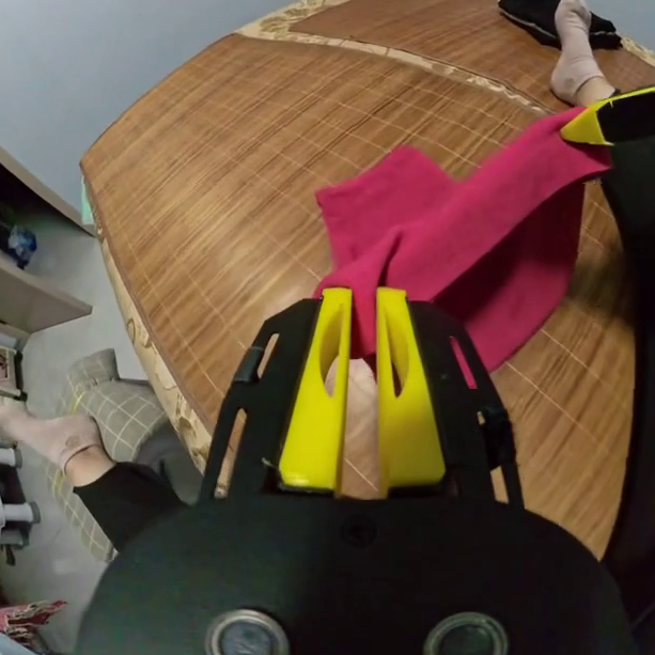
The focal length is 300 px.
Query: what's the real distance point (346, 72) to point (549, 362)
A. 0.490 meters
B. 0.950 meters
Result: B
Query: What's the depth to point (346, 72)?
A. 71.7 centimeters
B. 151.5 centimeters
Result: A
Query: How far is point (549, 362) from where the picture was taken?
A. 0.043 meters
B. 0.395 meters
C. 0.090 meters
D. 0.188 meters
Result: B
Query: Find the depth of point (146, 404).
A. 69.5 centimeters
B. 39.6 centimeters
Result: A
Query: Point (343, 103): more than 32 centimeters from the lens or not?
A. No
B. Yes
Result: B
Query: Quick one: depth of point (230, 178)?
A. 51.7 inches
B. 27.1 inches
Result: B
